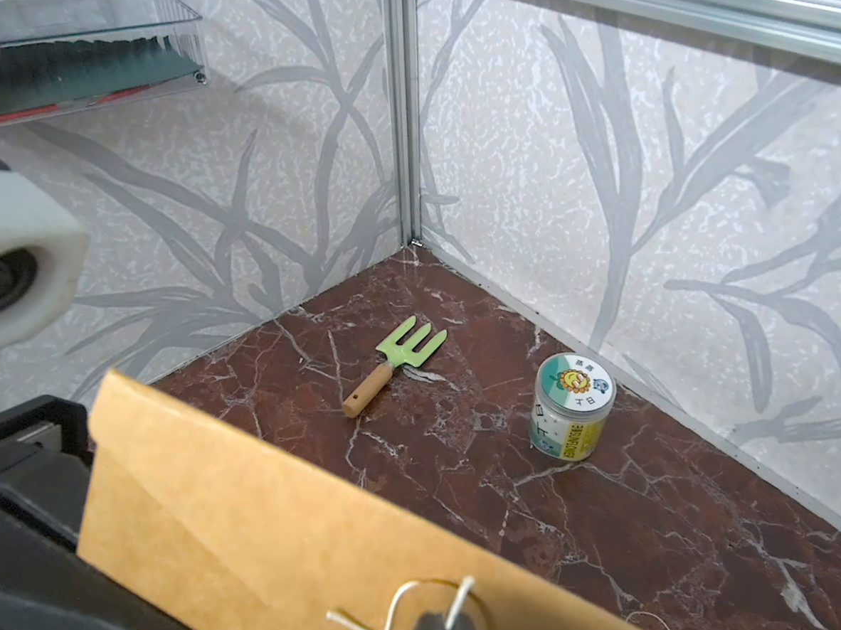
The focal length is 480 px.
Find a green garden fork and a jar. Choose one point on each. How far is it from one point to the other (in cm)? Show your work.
Green garden fork: pixel (400, 354), depth ≈ 65.1 cm
Jar: pixel (576, 387), depth ≈ 51.4 cm
Offset in the image plane ≈ 20.2 cm
Depth offset = 65.1 - 51.4 = 13.7 cm
Total distance = √(offset in the image plane² + depth offset²) = √(20.2² + 13.7²) = 24.4 cm
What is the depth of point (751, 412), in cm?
56.1
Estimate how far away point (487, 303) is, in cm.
73.9
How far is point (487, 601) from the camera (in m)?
0.10
